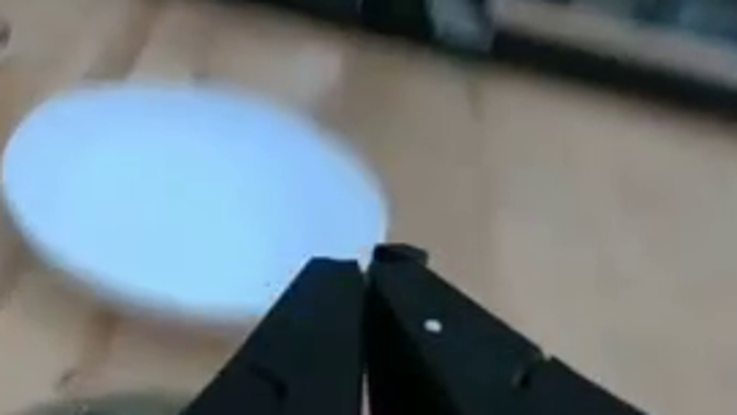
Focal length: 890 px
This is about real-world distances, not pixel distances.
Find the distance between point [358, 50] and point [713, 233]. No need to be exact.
Estimated: 27 cm.
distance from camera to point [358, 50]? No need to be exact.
Roughly 66 cm.
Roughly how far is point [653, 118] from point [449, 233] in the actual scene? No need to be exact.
About 28 cm apart.
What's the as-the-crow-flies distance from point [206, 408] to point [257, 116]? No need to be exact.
The distance is about 45 cm.
